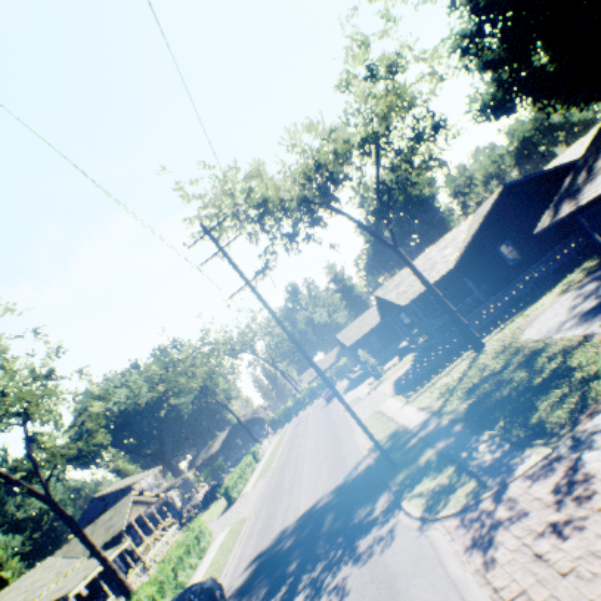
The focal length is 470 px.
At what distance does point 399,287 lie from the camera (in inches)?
1414

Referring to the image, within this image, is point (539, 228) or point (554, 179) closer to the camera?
point (539, 228)

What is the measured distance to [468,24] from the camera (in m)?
39.8

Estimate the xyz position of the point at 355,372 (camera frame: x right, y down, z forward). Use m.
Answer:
(9.12, 12.32, 77.24)

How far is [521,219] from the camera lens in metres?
33.8

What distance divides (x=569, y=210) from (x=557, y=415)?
34.2 feet

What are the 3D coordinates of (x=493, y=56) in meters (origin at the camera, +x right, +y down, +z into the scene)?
(16.33, -20.19, 42.05)

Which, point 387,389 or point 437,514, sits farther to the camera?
point 387,389

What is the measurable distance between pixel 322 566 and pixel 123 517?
35.5 meters

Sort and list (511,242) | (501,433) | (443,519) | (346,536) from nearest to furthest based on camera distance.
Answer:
(443,519)
(501,433)
(346,536)
(511,242)

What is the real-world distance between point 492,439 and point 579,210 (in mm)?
12338

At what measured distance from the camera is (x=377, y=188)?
27.1 m

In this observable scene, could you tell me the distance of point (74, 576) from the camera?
35.2m

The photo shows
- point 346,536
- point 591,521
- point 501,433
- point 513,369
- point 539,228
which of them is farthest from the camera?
point 539,228

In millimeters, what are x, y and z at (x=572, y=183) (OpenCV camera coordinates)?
(11828, -4931, 21123)

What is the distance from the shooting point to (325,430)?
4131cm

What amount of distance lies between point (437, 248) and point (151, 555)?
37484mm

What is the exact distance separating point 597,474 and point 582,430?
208cm

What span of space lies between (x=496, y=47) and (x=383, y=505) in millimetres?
37045

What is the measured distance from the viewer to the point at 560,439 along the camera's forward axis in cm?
1086

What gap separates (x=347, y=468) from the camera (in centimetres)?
2286

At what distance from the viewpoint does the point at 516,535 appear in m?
8.55

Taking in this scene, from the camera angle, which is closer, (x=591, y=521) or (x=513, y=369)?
(x=591, y=521)
